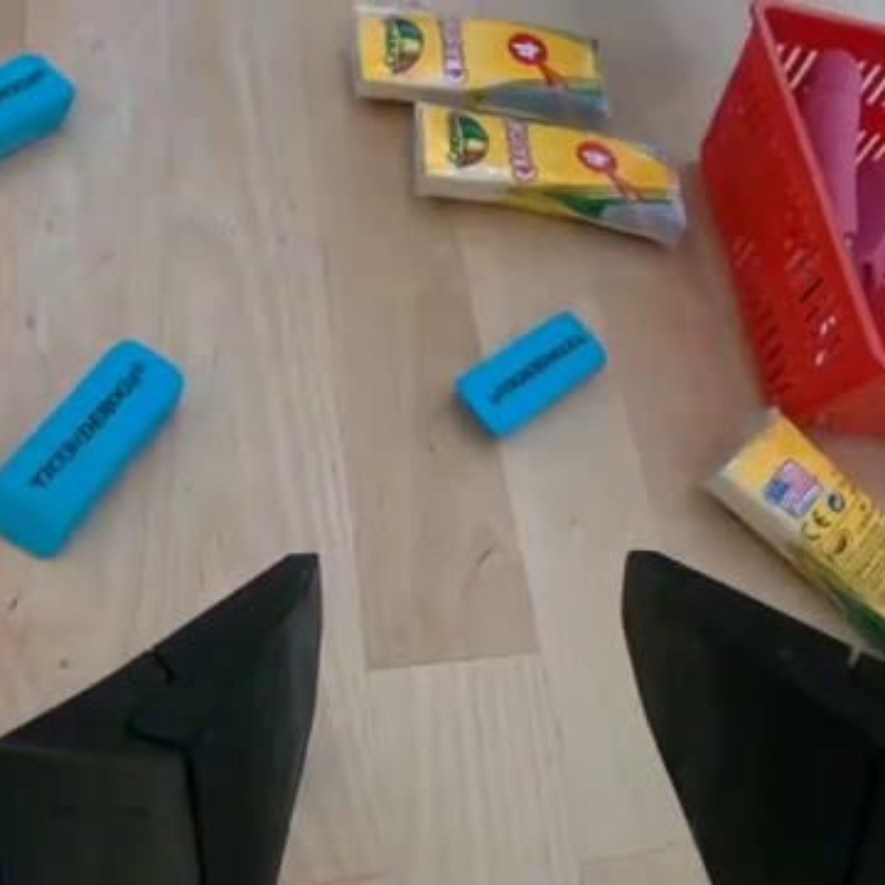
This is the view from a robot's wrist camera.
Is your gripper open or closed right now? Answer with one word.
Open
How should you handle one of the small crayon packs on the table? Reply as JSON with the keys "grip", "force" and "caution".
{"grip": "close the jaws across the pack's narrow width, near its middle", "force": "gentle", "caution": "squeezing too hard could snap the crayons inside"}
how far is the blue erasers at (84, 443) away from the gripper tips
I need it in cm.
13 cm.
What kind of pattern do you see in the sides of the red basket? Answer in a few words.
Rows of small cut-out slots
